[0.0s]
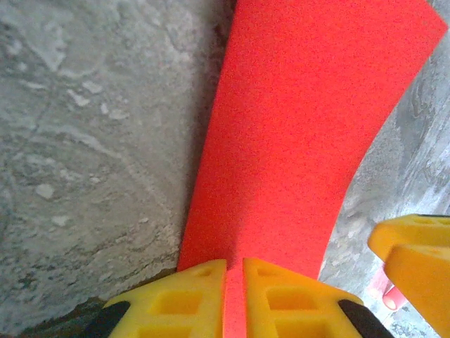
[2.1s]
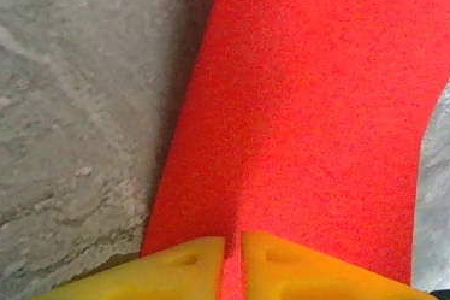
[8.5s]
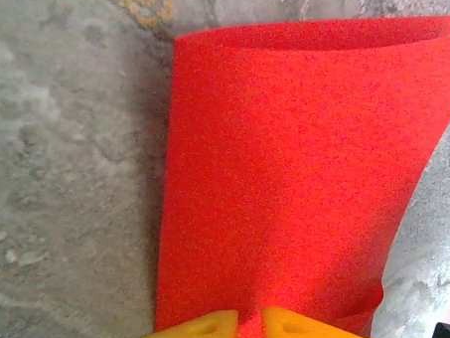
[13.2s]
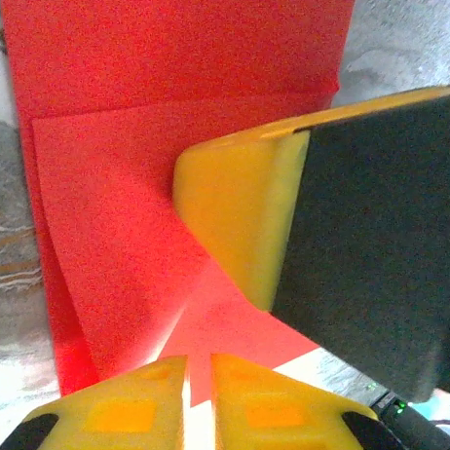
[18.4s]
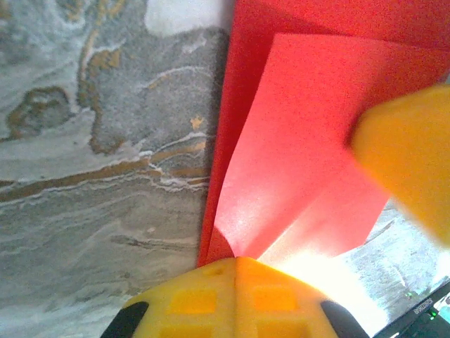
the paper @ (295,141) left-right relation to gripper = right
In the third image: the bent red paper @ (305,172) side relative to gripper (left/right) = right
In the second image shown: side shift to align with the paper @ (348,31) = 2.3 centimeters right
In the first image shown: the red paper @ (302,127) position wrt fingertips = 2.2 centimeters right / 4.6 centimeters up / 1.7 centimeters forward
